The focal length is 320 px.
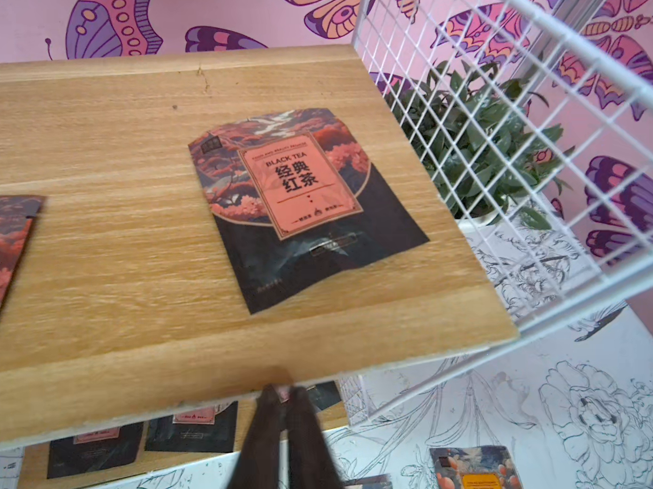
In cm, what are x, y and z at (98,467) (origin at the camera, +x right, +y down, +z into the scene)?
(-19.1, 17.4, 25.0)

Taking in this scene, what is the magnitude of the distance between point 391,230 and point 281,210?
46 millimetres

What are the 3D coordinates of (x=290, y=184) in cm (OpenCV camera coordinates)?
(-1.7, -2.5, 13.6)

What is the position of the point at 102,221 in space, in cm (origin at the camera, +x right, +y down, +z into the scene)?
(-8.9, -0.8, 11.4)

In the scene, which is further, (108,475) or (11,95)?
(108,475)

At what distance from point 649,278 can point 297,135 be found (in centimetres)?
13.0

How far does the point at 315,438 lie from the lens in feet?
0.247

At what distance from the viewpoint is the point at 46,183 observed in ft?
0.386

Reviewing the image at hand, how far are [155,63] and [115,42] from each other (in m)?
0.296

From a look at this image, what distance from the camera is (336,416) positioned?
0.324 meters

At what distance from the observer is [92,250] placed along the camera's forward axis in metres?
0.108

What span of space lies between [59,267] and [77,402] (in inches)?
1.80

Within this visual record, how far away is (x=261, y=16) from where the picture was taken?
0.389 m

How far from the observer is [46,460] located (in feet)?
0.797

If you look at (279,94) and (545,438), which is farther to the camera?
(545,438)

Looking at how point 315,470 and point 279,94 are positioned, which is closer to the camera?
point 315,470

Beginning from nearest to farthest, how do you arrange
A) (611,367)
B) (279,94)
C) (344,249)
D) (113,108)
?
(344,249) → (113,108) → (279,94) → (611,367)

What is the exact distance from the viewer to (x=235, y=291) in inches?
4.32

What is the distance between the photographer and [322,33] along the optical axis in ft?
1.407

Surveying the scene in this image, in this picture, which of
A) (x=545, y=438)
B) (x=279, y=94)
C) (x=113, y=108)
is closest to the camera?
(x=113, y=108)

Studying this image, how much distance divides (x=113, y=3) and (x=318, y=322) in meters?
0.445

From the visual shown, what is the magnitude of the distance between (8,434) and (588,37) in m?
0.702

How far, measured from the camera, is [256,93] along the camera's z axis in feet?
0.561
